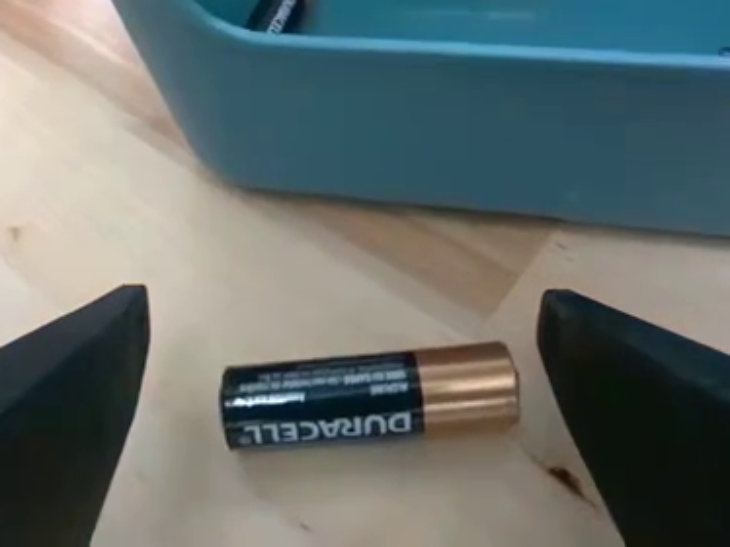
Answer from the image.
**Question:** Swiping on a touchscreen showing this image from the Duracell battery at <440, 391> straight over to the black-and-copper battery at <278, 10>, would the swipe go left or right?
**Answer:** Left.

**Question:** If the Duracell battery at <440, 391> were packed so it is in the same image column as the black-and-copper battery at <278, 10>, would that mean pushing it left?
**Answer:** Yes.

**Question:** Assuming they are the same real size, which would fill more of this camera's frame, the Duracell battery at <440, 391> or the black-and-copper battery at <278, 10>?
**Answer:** The Duracell battery.

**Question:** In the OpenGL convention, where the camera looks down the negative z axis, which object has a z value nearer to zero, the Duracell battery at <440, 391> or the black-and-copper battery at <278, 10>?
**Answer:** The Duracell battery.

